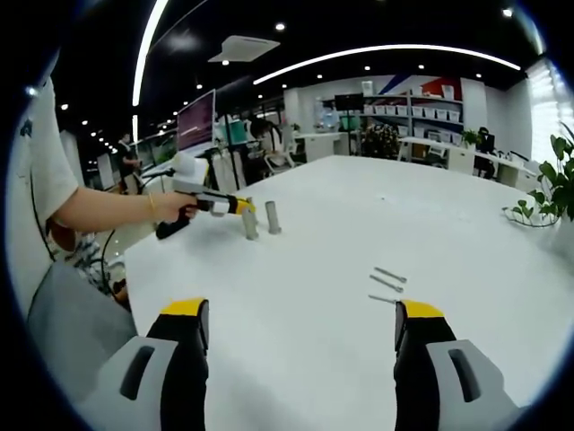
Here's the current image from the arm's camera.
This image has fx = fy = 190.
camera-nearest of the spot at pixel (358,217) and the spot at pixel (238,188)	the spot at pixel (358,217)
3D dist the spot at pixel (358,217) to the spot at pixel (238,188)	1.910 m
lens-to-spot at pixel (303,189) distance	0.617 m
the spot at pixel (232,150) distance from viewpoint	1.889 m
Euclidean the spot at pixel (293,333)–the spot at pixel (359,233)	0.231 m
